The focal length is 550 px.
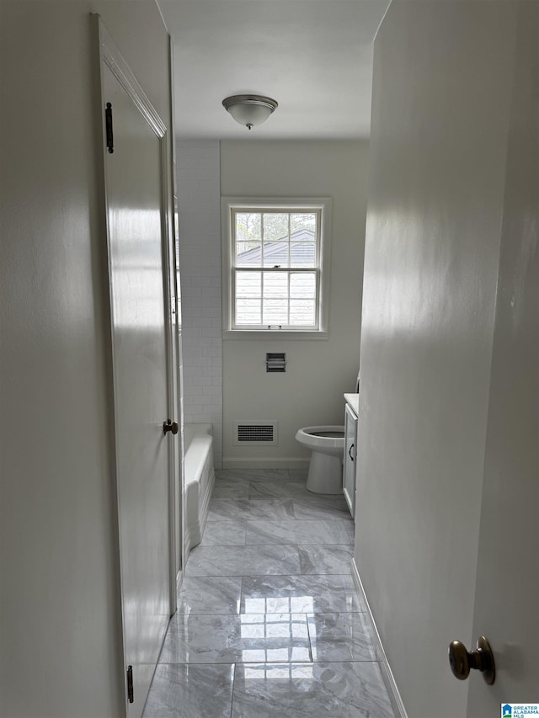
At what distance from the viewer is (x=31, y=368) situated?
41.1 inches

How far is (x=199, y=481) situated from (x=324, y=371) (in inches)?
67.4

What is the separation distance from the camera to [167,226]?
8.22 ft

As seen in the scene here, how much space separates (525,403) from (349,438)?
9.97 ft

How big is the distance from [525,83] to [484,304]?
1.73 feet

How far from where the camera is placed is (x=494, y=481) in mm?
832

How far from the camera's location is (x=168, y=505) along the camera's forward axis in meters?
2.58

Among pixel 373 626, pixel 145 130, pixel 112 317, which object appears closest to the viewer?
pixel 112 317

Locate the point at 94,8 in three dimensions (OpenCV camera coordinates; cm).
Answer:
(-46, -93, 145)

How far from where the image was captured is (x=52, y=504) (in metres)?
1.14

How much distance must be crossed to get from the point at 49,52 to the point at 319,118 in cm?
296

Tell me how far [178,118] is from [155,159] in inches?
68.6

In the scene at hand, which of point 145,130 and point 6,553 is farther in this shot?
point 145,130

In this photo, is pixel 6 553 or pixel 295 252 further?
pixel 295 252

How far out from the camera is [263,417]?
4.79 m

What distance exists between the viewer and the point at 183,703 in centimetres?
212

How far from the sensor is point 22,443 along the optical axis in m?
1.00

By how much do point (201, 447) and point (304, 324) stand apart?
1404 mm

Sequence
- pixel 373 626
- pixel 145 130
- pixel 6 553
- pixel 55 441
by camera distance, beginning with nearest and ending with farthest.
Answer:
pixel 6 553 → pixel 55 441 → pixel 145 130 → pixel 373 626

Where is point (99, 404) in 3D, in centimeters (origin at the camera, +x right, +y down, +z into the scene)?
(-46, 12, 149)

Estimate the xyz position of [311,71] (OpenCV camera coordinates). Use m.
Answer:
(0.22, -1.55, 2.94)

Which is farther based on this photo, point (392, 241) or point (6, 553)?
point (392, 241)

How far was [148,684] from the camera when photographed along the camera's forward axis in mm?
2123
